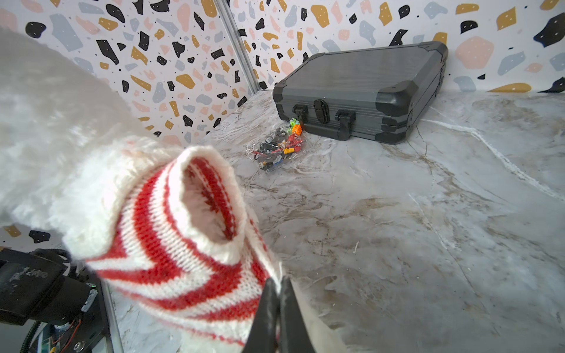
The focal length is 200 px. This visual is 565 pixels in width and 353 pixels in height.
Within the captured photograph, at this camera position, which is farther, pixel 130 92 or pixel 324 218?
pixel 130 92

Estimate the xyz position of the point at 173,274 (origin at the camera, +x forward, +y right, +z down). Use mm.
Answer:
(96, -50, 45)

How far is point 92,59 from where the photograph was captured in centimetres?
53.1

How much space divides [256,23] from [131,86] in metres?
0.443

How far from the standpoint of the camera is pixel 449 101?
0.410 metres

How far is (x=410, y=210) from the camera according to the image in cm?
28.8

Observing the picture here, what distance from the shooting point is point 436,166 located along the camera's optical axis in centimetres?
32.1

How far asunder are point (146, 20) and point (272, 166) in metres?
0.573

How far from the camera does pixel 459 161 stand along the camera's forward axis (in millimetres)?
314

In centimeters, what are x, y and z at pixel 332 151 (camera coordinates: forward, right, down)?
(42.9, 11.8, -4.5)

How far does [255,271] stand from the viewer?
10.1 centimetres

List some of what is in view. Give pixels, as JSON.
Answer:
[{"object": "open knitted sleeve", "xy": [208, 198]}]

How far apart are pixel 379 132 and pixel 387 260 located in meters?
0.220

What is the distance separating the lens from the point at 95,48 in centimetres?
53.1

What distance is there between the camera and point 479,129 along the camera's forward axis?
0.339 m

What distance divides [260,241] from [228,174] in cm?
3.7

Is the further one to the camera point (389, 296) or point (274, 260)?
point (389, 296)

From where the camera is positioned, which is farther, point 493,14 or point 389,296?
point 493,14
